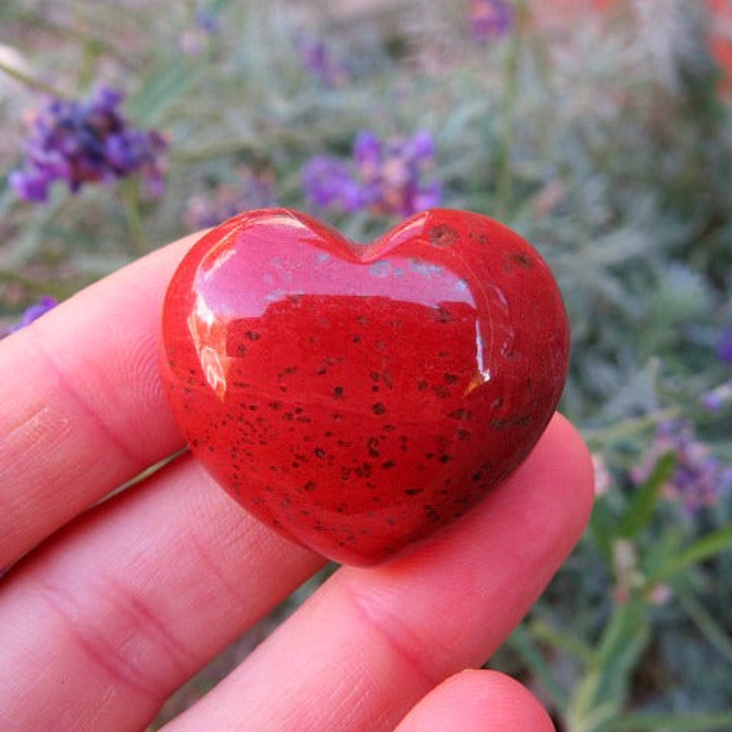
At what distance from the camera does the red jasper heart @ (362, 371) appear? I'd say 15.1 centimetres.
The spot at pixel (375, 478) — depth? Roughly 15.5 centimetres from the viewpoint.
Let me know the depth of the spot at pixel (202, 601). Roughly 18.4 centimetres from the viewpoint.
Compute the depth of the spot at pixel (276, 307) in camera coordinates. Its depth is about 15.1 centimetres.
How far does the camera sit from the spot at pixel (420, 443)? About 15.3 centimetres.
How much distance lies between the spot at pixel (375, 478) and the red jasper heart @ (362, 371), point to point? Roughly 1.2 centimetres in a straight line.
